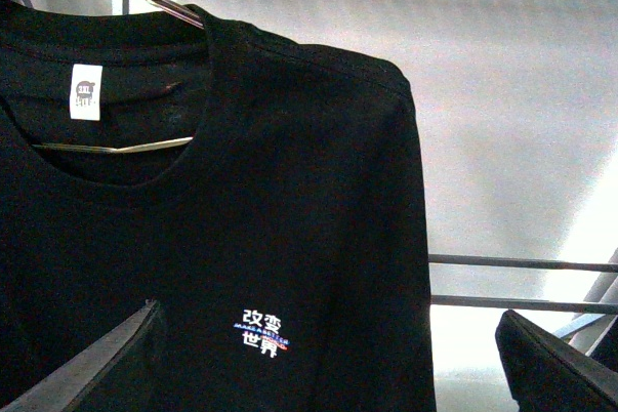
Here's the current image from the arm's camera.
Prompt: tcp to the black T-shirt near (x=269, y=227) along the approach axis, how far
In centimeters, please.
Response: 16.9 cm

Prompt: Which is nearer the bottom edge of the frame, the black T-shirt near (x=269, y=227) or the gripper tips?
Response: the gripper tips

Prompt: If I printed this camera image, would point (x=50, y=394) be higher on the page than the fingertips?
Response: no

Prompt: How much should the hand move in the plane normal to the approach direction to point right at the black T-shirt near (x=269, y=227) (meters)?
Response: 0.024 m to the left / 0.064 m down

